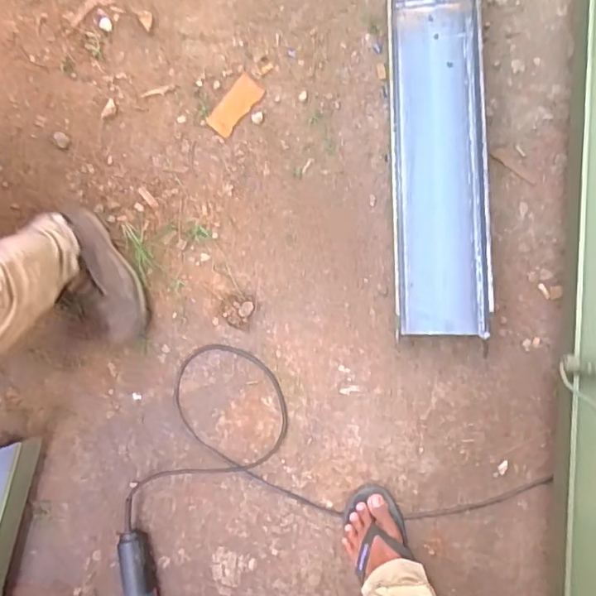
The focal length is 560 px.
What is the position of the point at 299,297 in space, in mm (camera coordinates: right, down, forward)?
(2, -1, 1055)

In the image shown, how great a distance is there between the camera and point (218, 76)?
112.4 centimetres

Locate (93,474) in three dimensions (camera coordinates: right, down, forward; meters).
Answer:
(-0.404, 0.350, 1.100)

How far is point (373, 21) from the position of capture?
107.8 cm

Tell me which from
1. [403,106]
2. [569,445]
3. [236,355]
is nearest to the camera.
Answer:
[569,445]

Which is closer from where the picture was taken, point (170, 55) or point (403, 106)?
point (403, 106)

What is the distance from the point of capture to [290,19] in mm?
1109

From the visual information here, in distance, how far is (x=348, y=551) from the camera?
1009 mm

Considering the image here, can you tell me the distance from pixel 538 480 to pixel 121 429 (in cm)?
78.3

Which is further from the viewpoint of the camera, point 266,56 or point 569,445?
point 266,56

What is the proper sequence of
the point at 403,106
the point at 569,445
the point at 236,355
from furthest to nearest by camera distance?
1. the point at 236,355
2. the point at 403,106
3. the point at 569,445

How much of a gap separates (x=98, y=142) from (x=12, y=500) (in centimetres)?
70.8

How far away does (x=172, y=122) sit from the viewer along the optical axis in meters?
1.13

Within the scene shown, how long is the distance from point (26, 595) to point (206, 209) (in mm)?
828

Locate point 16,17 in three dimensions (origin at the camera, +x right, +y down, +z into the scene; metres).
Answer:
(-0.613, -0.611, 1.212)

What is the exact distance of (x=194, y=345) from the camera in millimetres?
1080

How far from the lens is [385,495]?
39.65 inches

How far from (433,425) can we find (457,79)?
0.60m

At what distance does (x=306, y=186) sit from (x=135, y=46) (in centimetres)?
48.1

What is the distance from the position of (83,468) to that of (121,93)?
0.77 meters

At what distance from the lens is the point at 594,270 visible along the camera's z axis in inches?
33.10

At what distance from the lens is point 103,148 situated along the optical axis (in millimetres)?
1137

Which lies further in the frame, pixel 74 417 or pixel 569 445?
pixel 74 417
